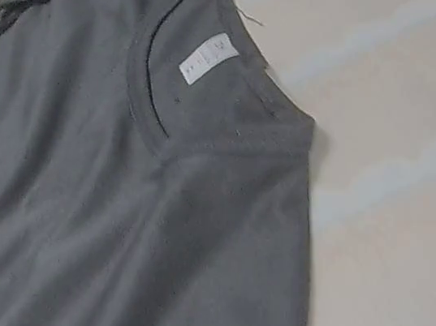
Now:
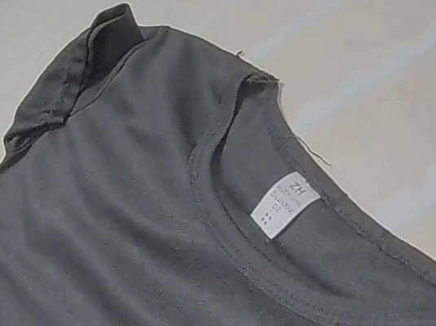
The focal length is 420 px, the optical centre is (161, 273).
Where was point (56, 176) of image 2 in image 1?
[31, 47]
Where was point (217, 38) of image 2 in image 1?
out of view
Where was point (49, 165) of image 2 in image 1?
[28, 37]
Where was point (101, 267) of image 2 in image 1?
[54, 110]
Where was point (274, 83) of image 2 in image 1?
out of view
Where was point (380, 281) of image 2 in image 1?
[283, 112]
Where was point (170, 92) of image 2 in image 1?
out of view
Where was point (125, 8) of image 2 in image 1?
out of view
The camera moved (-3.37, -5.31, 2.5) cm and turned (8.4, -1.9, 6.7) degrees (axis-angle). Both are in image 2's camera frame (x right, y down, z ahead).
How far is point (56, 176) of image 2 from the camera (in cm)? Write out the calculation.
Match in image 1: (31, 47)
Lens distortion: too large to triangulate
Depth by eye ~ 31.2 cm
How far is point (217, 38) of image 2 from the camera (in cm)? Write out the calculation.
Match in image 1: out of view, so can't triangulate
Depth by eye ~ 28.3 cm
